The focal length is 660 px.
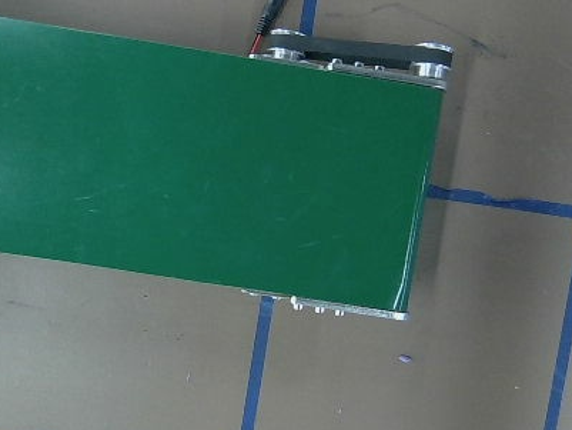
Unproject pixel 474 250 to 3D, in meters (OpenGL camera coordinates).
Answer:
(0.146, -0.028, -0.521)

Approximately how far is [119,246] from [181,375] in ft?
0.433

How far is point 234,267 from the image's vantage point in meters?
0.430

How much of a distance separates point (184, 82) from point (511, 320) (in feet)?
1.021

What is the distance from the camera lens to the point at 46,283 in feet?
1.602

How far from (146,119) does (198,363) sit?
19.4 centimetres

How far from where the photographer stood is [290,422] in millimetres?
511

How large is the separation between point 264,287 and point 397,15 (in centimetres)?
23.3

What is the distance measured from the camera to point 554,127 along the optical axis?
52.4cm

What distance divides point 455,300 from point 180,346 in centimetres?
21.7

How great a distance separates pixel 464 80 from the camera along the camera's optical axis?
0.515 meters

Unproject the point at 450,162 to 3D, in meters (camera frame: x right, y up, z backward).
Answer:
(0.125, 0.040, -0.516)

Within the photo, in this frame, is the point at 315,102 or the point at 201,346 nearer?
the point at 315,102

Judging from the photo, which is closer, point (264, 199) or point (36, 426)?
point (264, 199)

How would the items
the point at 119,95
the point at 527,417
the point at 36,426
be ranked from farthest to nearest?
the point at 527,417, the point at 36,426, the point at 119,95

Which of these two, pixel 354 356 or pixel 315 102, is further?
pixel 354 356

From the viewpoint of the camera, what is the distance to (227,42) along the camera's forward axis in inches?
19.50

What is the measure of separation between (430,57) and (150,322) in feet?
0.905

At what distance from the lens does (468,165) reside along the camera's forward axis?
0.518m

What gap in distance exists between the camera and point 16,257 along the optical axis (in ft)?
1.594

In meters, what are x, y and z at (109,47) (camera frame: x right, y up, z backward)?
(-0.113, 0.107, -0.420)

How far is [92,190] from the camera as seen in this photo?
42.1 cm

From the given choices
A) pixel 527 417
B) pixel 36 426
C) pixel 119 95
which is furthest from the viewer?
pixel 527 417
